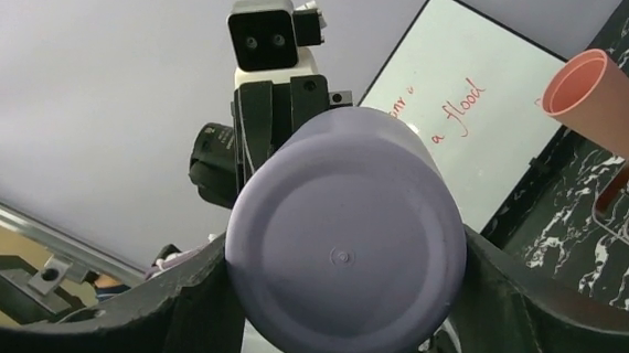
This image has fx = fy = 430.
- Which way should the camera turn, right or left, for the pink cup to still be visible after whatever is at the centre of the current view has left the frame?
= right
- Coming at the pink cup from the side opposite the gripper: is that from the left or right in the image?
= right
